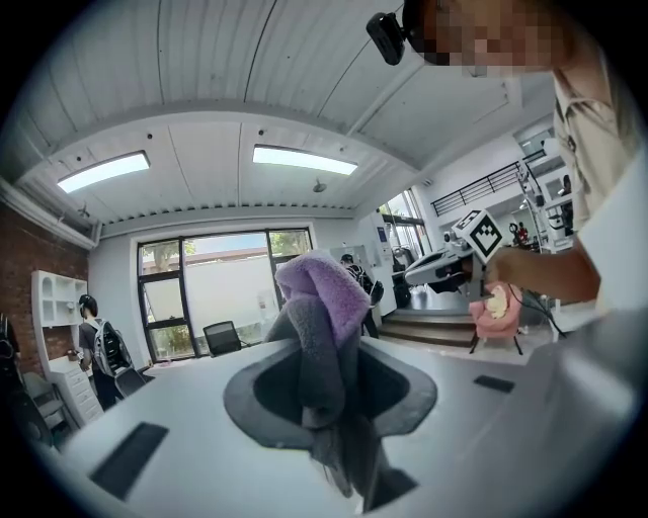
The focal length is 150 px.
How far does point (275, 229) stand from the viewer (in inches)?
127.55

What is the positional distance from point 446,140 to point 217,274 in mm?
4602

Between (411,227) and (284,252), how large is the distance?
17.796ft

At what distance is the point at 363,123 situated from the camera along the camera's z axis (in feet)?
4.674

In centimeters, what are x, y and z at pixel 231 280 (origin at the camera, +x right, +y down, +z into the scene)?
(-181.3, 39.3, 263.2)

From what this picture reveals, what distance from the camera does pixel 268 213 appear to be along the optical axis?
2.804 m

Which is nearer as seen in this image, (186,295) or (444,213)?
(186,295)

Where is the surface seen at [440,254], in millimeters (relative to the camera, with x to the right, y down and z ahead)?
(242, -12, 277)

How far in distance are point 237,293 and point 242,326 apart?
2.055 feet

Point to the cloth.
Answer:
(322, 304)

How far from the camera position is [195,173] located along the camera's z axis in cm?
146.0

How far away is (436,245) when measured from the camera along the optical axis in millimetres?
6196

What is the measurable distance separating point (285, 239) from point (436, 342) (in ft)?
11.190

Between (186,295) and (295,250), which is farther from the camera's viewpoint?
(295,250)

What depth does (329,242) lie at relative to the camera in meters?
3.447

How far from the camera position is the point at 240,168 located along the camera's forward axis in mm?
1692

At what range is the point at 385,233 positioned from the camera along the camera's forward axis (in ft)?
14.598

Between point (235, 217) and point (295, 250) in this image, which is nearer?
point (235, 217)
